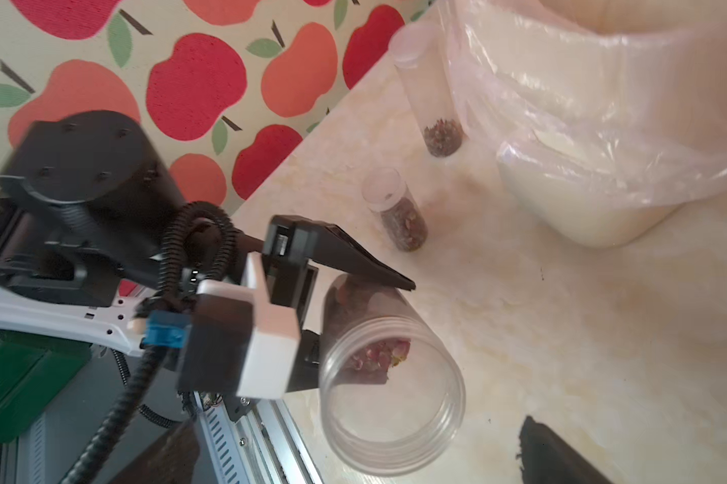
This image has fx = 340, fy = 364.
Please tell me the depth of the tall jar near <429, 100> as seen from the camera. Tell me briefly.
Answer:
It's about 45.6 cm away.
Am I, at my fingertips, closer than 18 cm to the short jar near <397, 210>?
Answer:
No.
need to line the fingers up with the tall jar near <429, 100>, which way, left or right? Tell me briefly.
Answer:
For the tall jar near <429, 100>, it's right.
